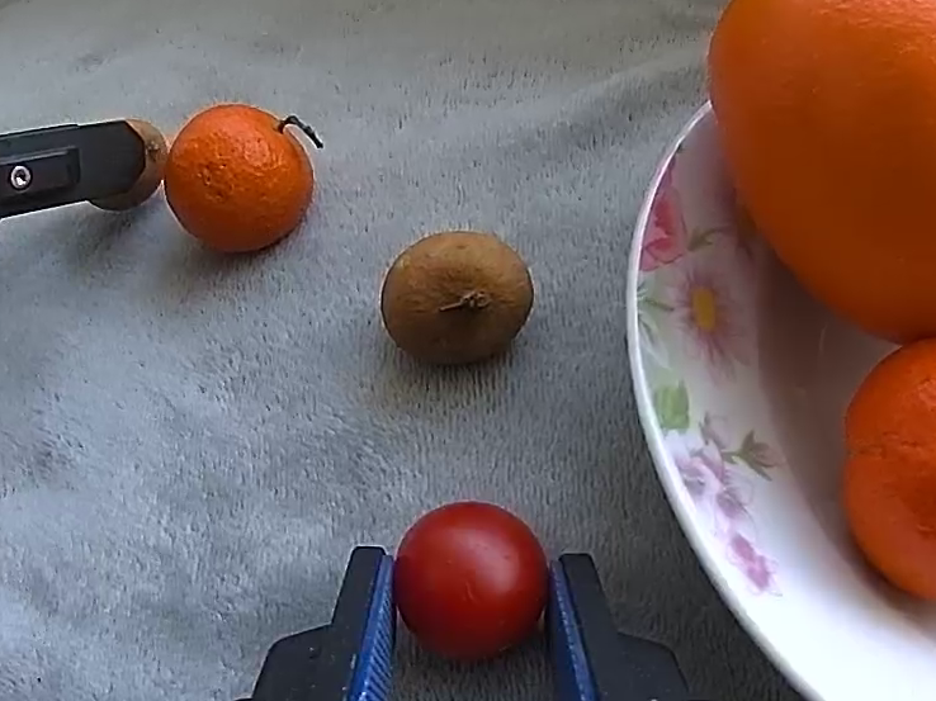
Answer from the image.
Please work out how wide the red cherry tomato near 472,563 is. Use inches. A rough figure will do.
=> That'd be about 1 in.
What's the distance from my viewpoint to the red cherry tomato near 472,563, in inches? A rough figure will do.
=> Roughly 5 in.
